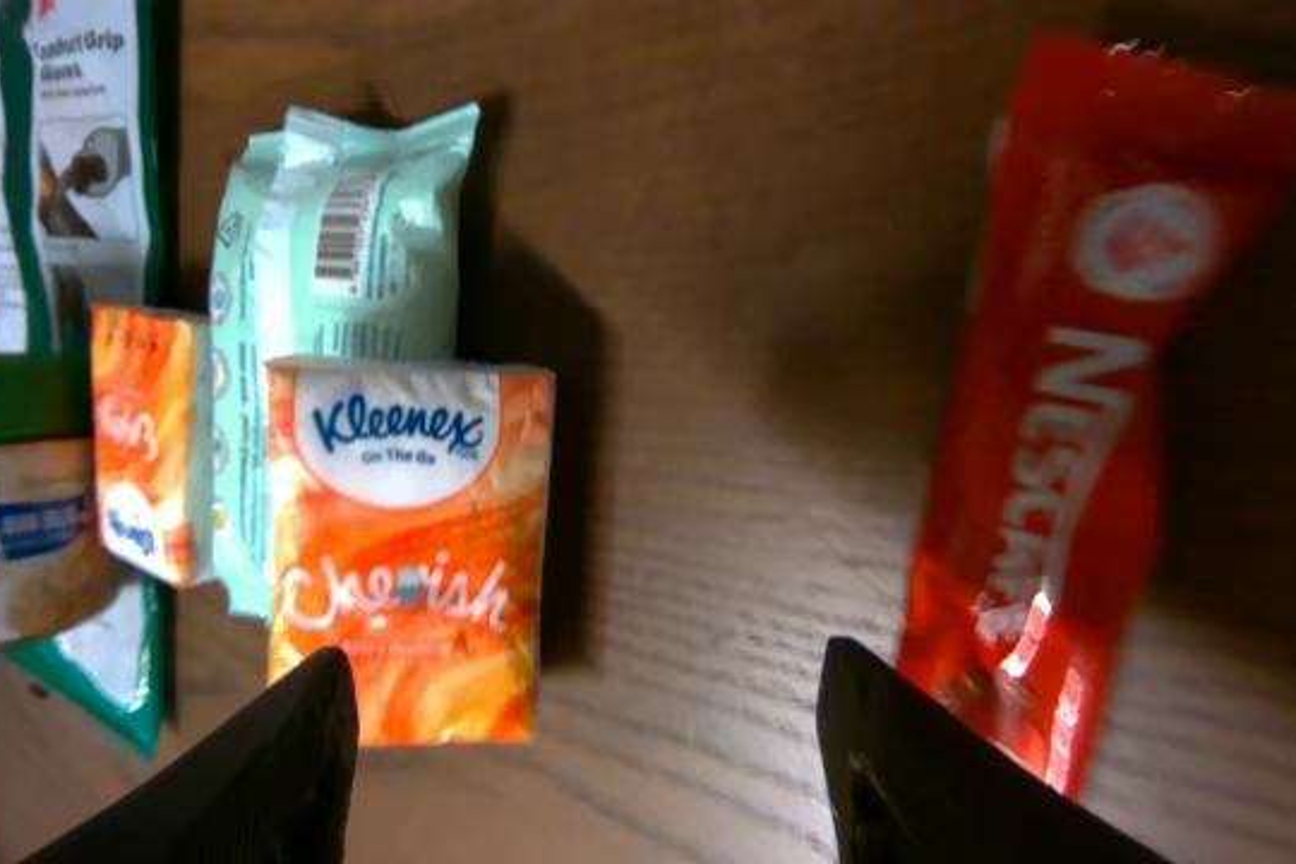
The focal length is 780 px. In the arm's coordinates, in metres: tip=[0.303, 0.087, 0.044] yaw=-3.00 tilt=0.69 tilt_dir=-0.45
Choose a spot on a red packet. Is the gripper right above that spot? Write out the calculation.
Red packet: at (1160, 154)
Going straight down, the gripper lands at: (757, 600)
Error right in the image ~ 0.056 m
Error up in the image ~ 0.069 m
Image right, in the arm's axes = (cos(yaw), sin(yaw)) = (cos(-3.00), sin(-3.00)) = (-0.990, -0.141)
Image up, in the arm's axes = (-sin(yaw), cos(yaw)) = (0.141, -0.990)
Move = error right * image right + error up * image up = 0.056 * (-0.990, -0.141) + 0.069 * (0.141, -0.990) = (-0.046, -0.076) m
Target = tip + move = (0.303, 0.087) + (-0.046, -0.076) = (0.257, 0.011) m
Distance to move = sqrt((-0.046)**2 + (-0.076)**2) = 0.089 m
Lined up (within 0.02 m)? 0.089 >= 0.02, so no
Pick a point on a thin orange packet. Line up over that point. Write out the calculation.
Thin orange packet: at (406, 440)
Going straight down, the gripper lands at: (757, 600)
Error right in the image ~ -0.049 m
Error up in the image ~ 0.030 m
Image right, in the arm's axes = (cos(yaw), sin(yaw)) = (cos(-3.00), sin(-3.00)) = (-0.990, -0.141)
Image up, in the arm's axes = (-sin(yaw), cos(yaw)) = (0.141, -0.990)
Move = error right * image right + error up * image up = -0.049 * (-0.990, -0.141) + 0.030 * (0.141, -0.990) = (0.053, -0.023) m
Target = tip + move = (0.303, 0.087) + (0.053, -0.023) = (0.356, 0.064) m
Distance to move = sqrt(0.053**2 + (-0.023)**2) = 0.058 m
Lined up before moving (within 0.02 m)? 0.058 >= 0.02, so no
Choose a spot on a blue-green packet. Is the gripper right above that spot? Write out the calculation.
Blue-green packet: at (332, 286)
Going straight down, the gripper lands at: (757, 600)
Error right in the image ~ -0.089 m
Error up in the image ~ 0.061 m
Image right, in the arm's axes = (cos(yaw), sin(yaw)) = (cos(-3.00), sin(-3.00)) = (-0.990, -0.141)
Image up, in the arm's axes = (-sin(yaw), cos(yaw)) = (0.141, -0.990)
Move = error right * image right + error up * image up = -0.089 * (-0.990, -0.141) + 0.061 * (0.141, -0.990) = (0.097, -0.048) m
Target = tip + move = (0.303, 0.087) + (0.097, -0.048) = (0.400, 0.039) m
Distance to move = sqrt(0.097**2 + (-0.048)**2) = 0.108 m
Lined up (within 0.02 m)? 0.108 >= 0.02, so no
